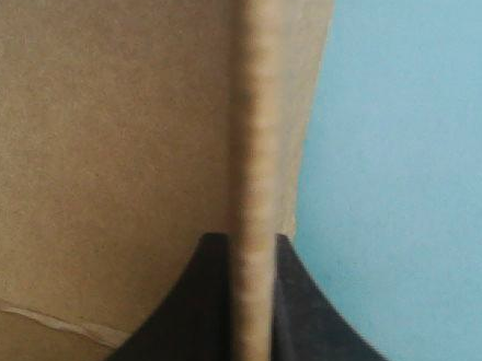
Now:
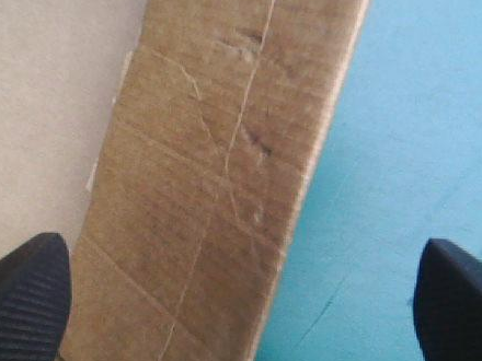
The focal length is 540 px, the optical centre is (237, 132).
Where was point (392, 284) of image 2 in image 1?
out of view
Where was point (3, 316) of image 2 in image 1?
on the gripper
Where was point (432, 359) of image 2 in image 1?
on the gripper
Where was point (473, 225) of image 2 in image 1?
out of view
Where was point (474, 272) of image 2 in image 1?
on the gripper
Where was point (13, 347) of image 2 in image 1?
on the gripper
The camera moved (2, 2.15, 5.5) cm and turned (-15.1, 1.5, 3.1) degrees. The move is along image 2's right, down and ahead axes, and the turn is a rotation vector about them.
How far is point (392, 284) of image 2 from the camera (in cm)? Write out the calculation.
Same point in image 1: out of view, so can't triangulate
Estimated depth ≈ 25.0 cm
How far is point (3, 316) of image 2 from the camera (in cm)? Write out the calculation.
Same point in image 1: it moves with the camera, so can't triangulate
Estimated depth ≈ 9.1 cm
